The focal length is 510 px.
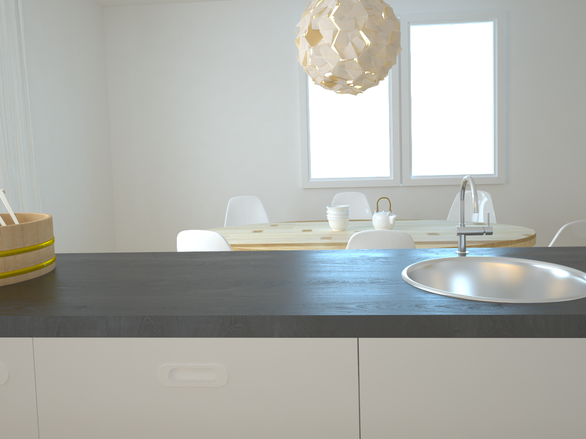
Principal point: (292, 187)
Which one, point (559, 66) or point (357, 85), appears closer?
point (357, 85)

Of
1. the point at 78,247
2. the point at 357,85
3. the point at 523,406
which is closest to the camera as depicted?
the point at 523,406

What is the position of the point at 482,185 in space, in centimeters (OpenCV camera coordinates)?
(177, -2, 475)

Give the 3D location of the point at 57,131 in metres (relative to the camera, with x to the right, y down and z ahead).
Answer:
(-1.88, -0.45, 4.04)

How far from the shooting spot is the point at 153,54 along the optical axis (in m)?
4.91

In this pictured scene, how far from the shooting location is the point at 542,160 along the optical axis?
469cm

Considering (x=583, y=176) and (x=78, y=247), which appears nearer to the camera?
(x=78, y=247)

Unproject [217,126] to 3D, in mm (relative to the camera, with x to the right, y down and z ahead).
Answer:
(-729, -591, 4907)

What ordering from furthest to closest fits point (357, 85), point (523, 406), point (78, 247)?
point (78, 247), point (357, 85), point (523, 406)

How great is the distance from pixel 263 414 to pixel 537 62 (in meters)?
4.64

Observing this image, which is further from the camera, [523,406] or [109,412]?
[109,412]

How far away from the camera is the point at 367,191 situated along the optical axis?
484 centimetres

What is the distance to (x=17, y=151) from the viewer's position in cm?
341

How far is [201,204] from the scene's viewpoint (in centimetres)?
497

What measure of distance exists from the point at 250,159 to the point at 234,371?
4.05m

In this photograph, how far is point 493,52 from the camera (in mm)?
4628

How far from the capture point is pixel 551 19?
460 cm

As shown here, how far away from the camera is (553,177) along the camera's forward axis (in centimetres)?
469

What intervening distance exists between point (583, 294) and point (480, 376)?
269 millimetres

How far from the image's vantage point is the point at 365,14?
2.78 m

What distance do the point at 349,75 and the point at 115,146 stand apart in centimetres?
296

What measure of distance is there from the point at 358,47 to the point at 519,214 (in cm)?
281

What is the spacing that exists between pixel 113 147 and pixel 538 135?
4056mm
